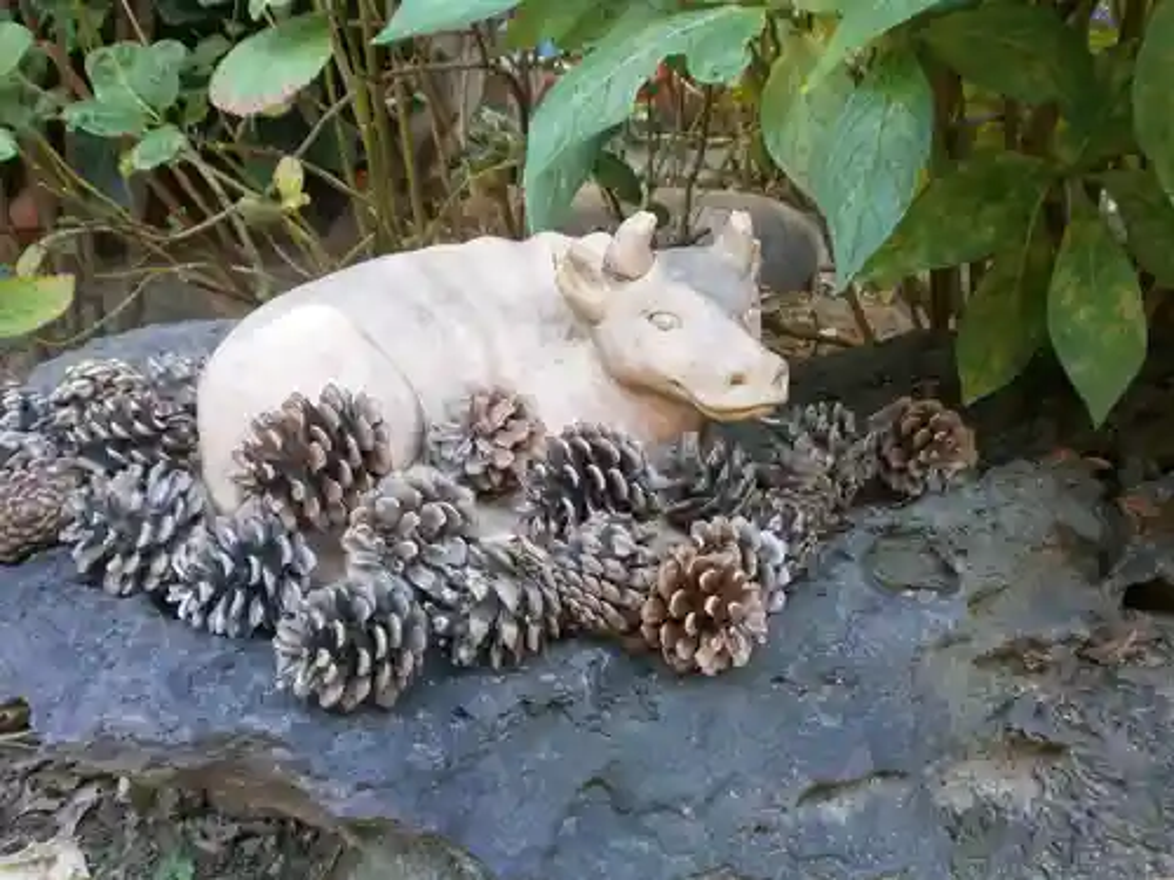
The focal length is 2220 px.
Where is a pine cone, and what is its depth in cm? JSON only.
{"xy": [315, 456], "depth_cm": 100.1}
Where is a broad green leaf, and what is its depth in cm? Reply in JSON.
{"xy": [874, 160], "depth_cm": 90.9}
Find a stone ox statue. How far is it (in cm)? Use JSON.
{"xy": [508, 339], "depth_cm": 106.9}
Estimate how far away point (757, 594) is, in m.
0.974
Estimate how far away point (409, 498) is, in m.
0.988
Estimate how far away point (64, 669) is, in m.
0.980
